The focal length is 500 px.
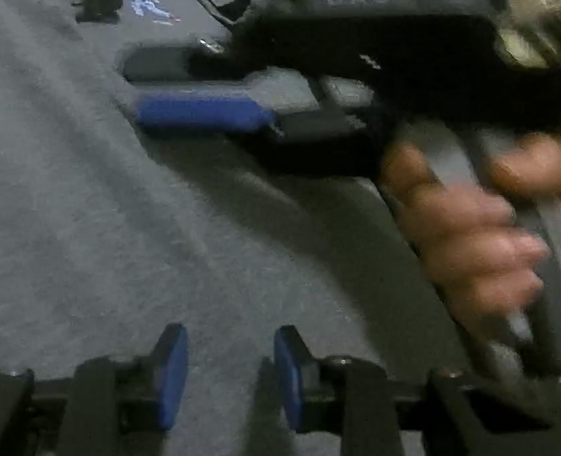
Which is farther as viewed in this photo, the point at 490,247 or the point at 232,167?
the point at 232,167

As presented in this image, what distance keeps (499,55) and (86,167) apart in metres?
0.149

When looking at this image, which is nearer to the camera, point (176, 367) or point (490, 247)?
point (176, 367)

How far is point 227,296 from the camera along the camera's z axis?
0.595ft

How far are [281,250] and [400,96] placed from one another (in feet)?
0.282

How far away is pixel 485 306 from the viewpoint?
0.168 metres

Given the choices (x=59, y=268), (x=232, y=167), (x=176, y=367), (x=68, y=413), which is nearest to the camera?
(x=68, y=413)

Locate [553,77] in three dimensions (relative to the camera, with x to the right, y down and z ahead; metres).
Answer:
(0.093, -0.049, 0.145)

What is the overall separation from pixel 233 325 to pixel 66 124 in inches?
3.97

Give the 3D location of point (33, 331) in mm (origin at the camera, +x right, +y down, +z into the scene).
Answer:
(-70, 30, 129)

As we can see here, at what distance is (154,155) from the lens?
0.200 m

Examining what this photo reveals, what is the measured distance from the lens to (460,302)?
0.177 meters

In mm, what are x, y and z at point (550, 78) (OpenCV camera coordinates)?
(91, -49, 145)

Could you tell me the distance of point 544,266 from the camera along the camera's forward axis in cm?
16.1

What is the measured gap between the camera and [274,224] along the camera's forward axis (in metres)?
0.220

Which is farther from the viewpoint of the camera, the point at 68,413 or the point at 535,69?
the point at 535,69

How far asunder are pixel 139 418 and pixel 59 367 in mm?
44

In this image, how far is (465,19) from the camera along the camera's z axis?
128mm

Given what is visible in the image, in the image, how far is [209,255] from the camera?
18.8 cm

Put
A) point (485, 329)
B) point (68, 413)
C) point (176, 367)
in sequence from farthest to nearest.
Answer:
point (485, 329), point (176, 367), point (68, 413)

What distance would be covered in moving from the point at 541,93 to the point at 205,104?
0.421ft

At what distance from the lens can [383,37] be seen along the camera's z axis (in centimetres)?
13.6

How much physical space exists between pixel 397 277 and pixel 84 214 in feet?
0.518
